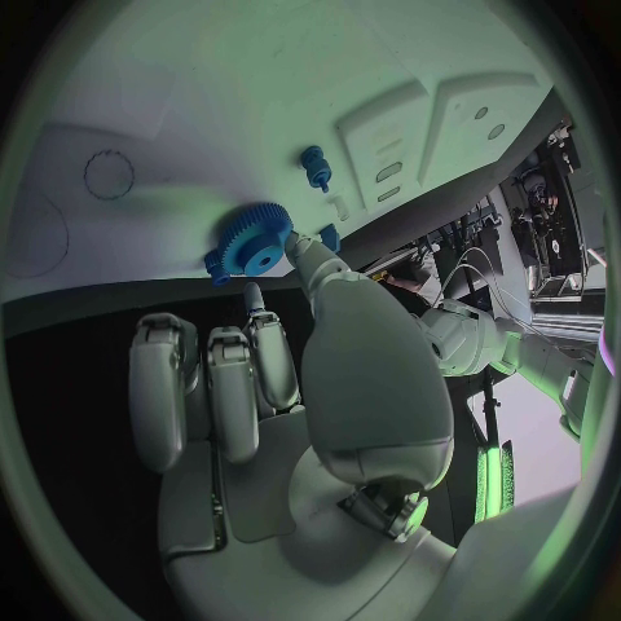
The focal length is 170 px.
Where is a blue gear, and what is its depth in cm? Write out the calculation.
Pixel: (251, 245)
Opposite edges: (226, 271), (286, 210)
Apparent size = sqrt((286 - 226)^2 + (271 - 210)^2) = 86 px
Real size ≈ 5.9 cm
Depth = focal length * real size / apparent size = 170 * 5.9 / 86 = 11.7 cm
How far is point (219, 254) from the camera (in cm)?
11.6
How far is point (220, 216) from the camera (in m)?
0.10
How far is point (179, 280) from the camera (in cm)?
14.1
